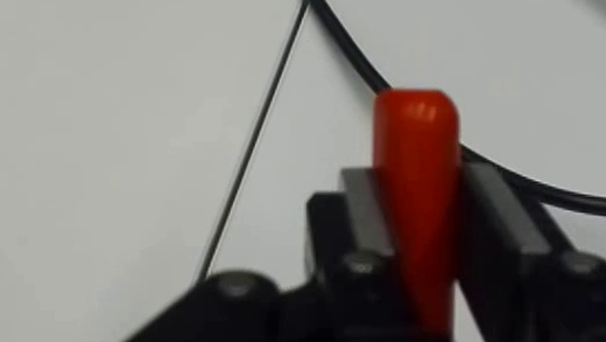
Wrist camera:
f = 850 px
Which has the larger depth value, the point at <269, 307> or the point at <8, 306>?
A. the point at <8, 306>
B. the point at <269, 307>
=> A
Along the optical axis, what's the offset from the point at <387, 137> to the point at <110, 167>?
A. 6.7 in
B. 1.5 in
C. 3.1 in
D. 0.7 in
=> A
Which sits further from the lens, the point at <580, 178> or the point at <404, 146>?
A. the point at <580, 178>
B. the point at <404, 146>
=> A
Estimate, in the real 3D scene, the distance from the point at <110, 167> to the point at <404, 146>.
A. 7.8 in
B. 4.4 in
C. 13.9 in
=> A
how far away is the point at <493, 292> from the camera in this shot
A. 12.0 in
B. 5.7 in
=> B
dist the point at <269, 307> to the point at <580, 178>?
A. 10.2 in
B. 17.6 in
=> A
